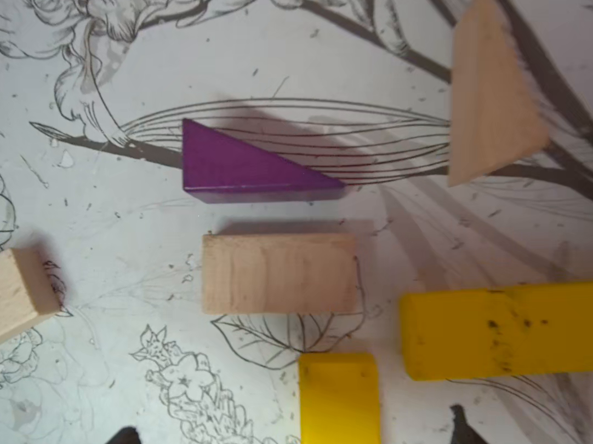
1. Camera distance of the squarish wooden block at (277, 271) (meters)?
I'd say 0.144 m.
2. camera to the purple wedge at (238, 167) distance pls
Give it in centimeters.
It's 13.2 cm away.
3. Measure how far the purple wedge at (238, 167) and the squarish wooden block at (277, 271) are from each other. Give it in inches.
1.6 in
